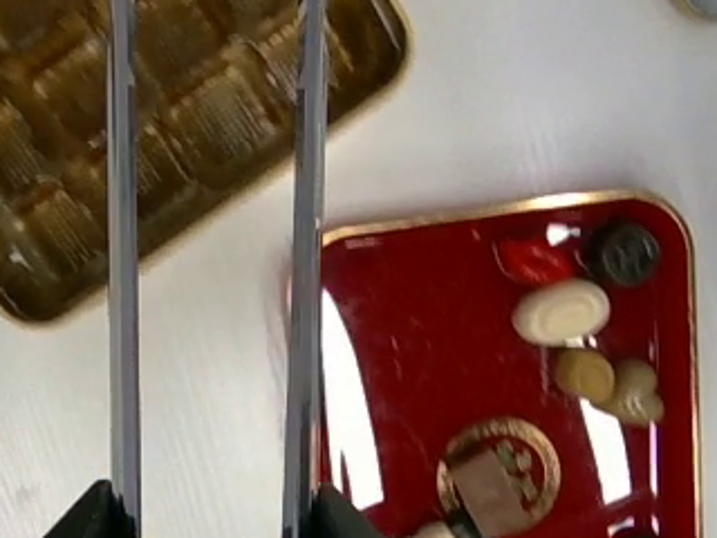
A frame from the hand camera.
To bring the tool in line with the tan heart seen at (637, 402), nudge it right.
Relative to my fingers, the red tray seen at (426, 359) is on my right.
